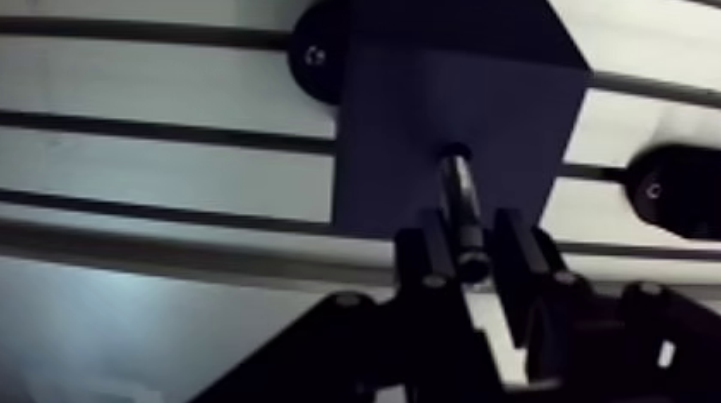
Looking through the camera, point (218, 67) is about 26.8 centimeters away.
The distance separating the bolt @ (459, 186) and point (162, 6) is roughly 14.2 centimeters.
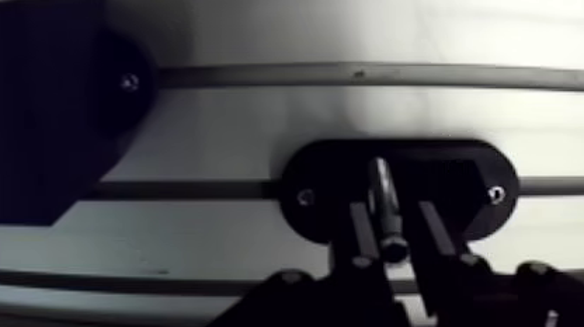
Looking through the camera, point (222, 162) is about 23.1 centimeters away.
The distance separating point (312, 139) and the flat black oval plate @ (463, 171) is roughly 6.5 centimeters.
